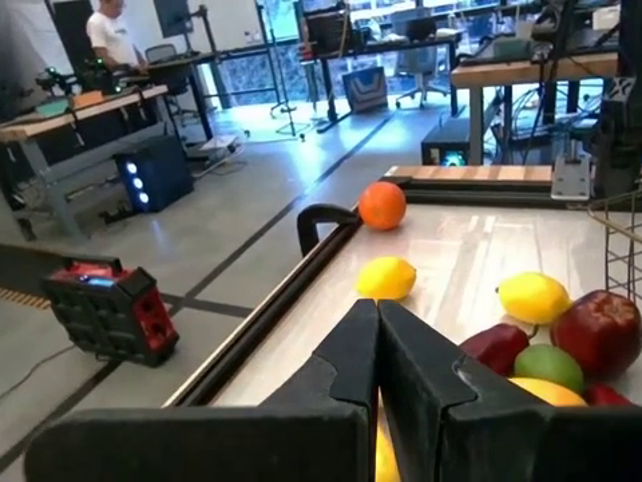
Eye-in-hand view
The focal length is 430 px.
Q: I need the depth offset of the spot at pixel (187, 283) relative to the spot at pixel (15, 430), please. (in metres) A rough figure will do. Tell me briefly.
A: About 0.7 metres.
Q: I need the depth offset of the spot at pixel (393, 95) relative to the spot at pixel (365, 292), please. (in metres) A rough figure will do. Tell me briefly.
A: About 4.5 metres.
Q: I need the depth offset of the spot at pixel (191, 48) relative to the spot at pixel (324, 316), please. (in metres) A rough figure will do. Tell me briefly.
A: About 3.9 metres.
Q: What is the distance between the camera and the spot at pixel (411, 102), in metres? A rough figure will do. Tell me briefly.
A: Around 5.1 metres.
Q: How far are the spot at pixel (324, 316) and the spot at pixel (393, 95) from each other, in metres? A rough figure will do. Tell me briefly.
A: Looks like 4.9 metres.
